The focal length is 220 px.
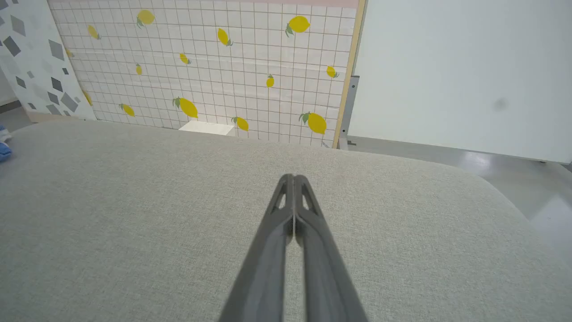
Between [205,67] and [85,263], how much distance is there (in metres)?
0.82

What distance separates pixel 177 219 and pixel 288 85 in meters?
0.71

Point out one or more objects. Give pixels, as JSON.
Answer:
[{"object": "blue garment", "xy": [3, 150]}]

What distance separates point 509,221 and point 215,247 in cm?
41.0

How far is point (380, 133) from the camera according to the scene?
108.3 centimetres

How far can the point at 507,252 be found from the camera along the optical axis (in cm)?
26.2

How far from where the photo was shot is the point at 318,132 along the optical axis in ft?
3.10

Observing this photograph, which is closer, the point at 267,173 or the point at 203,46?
the point at 267,173

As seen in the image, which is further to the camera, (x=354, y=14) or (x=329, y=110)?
(x=329, y=110)

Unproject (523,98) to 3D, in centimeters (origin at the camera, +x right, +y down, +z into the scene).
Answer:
(99.3, -25.5, 88.3)

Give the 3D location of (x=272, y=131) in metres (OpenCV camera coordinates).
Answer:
(-0.061, -0.123, 0.984)

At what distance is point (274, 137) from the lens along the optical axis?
98.3cm

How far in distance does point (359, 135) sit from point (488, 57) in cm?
57.7

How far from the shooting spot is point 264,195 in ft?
1.03

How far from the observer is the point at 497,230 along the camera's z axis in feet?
0.96

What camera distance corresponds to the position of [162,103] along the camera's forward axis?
1.01 metres

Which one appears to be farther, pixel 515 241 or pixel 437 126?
pixel 437 126

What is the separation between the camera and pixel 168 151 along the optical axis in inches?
15.77
